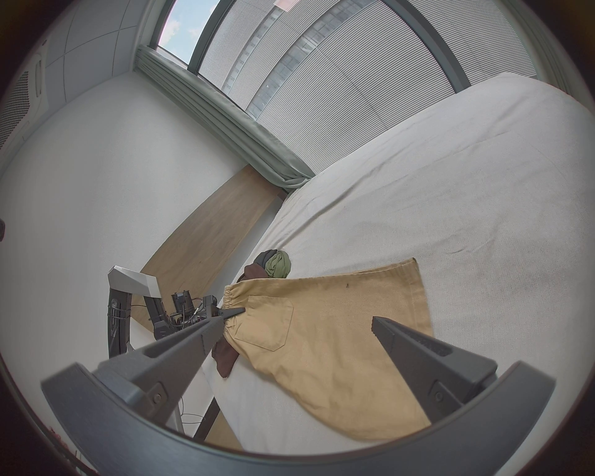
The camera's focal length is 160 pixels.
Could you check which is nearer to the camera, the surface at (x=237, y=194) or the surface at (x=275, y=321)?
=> the surface at (x=275, y=321)
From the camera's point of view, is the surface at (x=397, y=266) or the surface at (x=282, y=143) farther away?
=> the surface at (x=282, y=143)
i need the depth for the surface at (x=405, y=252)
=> 26.3 centimeters
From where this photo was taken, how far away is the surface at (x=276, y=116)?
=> 109.0 centimeters
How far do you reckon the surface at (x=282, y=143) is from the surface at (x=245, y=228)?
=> 75.9 centimeters
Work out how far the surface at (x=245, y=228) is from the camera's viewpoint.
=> 117.4 centimeters
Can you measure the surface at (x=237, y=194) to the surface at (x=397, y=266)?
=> 122.9 centimeters
